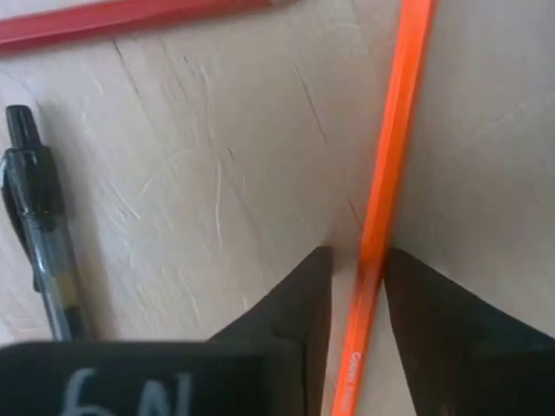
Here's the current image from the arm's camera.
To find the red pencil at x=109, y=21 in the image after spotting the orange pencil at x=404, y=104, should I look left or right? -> left
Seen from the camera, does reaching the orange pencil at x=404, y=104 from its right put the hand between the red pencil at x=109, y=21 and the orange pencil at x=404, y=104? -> no
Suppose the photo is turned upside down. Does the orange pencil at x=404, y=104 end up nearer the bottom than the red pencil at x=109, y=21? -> no
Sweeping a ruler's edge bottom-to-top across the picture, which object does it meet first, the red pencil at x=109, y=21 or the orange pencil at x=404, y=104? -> the orange pencil
